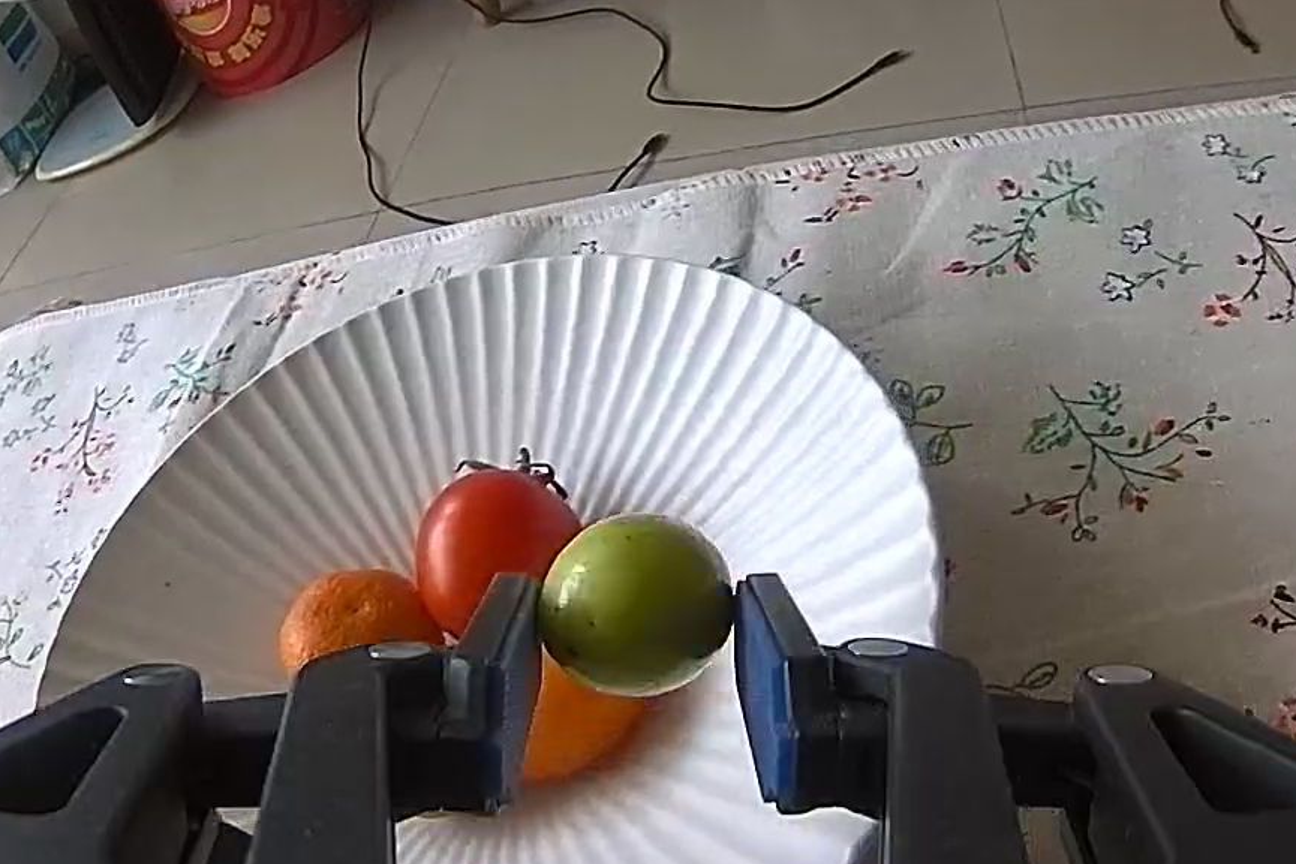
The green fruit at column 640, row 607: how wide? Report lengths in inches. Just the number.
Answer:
0.9
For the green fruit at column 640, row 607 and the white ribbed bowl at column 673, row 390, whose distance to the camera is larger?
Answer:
white ribbed bowl
